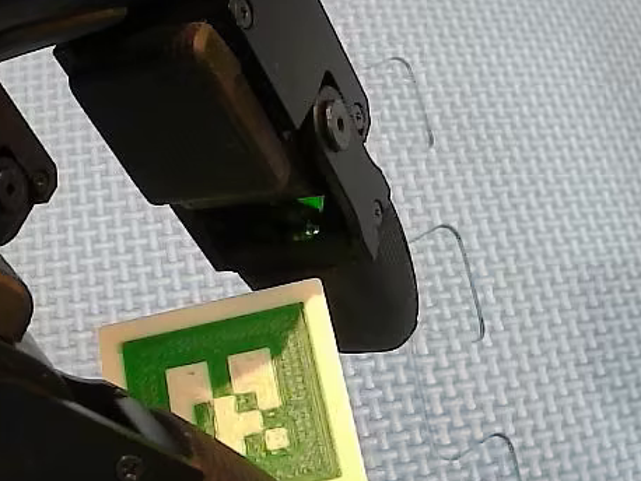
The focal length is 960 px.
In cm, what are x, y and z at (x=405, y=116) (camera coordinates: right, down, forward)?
(2.5, -3.7, 27.9)

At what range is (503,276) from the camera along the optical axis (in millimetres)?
255

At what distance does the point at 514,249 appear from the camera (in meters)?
0.260

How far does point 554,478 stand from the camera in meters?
0.225

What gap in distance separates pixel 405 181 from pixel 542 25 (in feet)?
0.302

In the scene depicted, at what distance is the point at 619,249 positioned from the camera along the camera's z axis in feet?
0.874

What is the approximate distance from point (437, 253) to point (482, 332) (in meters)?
0.025

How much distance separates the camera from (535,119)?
287 mm

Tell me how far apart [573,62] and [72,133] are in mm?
165

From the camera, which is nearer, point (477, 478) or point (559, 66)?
point (477, 478)

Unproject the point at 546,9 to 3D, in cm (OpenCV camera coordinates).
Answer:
(8.1, -8.3, 31.8)

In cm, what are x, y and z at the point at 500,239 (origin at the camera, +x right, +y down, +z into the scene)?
(5.0, -0.1, 26.1)

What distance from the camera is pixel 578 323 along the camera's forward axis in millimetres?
251

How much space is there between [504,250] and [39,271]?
12.5 cm

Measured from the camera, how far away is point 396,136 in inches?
10.80

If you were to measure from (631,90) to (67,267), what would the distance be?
0.194 meters

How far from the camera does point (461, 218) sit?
262 mm

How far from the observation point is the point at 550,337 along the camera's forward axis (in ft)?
0.810

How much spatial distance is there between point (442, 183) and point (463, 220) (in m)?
0.013
